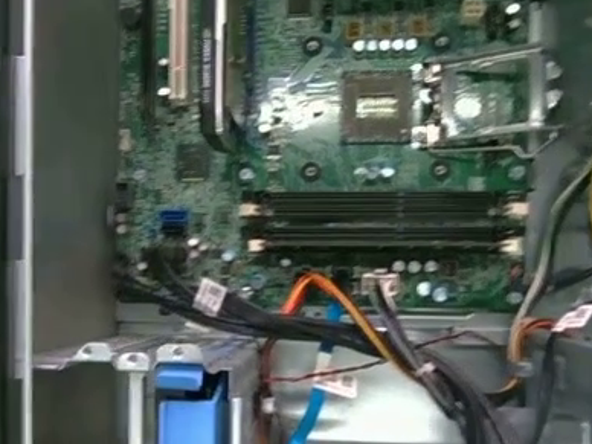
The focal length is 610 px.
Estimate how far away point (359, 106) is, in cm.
35.7
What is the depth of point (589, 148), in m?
0.35
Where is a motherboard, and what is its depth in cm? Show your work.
Position in the image: (334, 84)
Endpoints: (121, 110), (544, 119)
Size in the image = sqrt((544 - 121)^2 + (119 - 110)^2) = 423 px
True size: about 24.4 cm
Depth = focal length * true size / size in the image = 610 * 24.4 / 423 = 35.2 cm
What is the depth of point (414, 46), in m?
0.35
